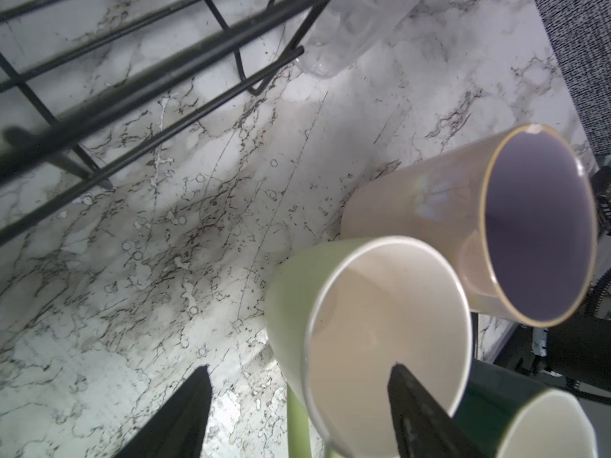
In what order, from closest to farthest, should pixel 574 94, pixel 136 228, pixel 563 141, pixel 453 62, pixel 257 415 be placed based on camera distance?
pixel 563 141 → pixel 136 228 → pixel 257 415 → pixel 453 62 → pixel 574 94

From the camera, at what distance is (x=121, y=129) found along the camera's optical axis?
15.5 centimetres

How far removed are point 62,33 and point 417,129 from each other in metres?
0.267

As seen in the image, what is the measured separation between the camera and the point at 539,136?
12.2cm

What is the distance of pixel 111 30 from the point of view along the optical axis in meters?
0.155

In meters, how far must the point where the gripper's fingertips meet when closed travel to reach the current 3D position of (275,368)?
0.103

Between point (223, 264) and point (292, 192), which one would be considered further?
point (292, 192)

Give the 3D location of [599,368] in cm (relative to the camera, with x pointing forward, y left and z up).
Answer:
(24.4, -27.5, -12.2)

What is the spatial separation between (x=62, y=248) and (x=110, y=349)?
6.1 cm

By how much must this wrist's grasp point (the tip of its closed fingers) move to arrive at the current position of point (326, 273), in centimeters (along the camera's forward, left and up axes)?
(0.3, -1.2, 3.8)

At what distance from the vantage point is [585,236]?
13.4 cm

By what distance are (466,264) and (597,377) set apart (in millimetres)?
274

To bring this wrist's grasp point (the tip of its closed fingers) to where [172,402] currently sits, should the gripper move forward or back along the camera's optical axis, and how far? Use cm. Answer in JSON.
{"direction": "back", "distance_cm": 2.1}

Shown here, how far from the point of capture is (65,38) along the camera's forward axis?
5.77 inches

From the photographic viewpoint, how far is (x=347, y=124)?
0.716 feet

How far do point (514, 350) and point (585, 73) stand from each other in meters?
0.387

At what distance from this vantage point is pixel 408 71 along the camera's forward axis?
0.810 feet

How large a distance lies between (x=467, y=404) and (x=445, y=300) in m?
0.053

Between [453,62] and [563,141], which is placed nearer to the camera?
[563,141]

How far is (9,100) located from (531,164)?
27.5 centimetres

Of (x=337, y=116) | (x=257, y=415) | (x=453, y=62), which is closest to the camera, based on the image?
(x=257, y=415)

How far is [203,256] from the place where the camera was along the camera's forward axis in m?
0.170

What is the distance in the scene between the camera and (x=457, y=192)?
11.7 centimetres

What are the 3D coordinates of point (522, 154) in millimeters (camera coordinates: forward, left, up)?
(127, -104, 33)

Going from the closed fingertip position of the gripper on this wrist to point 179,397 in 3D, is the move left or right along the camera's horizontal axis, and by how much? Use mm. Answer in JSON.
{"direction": "left", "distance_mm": 34}

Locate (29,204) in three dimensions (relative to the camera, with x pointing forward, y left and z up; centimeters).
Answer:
(13.6, 15.3, 1.3)

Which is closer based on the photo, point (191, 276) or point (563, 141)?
point (563, 141)
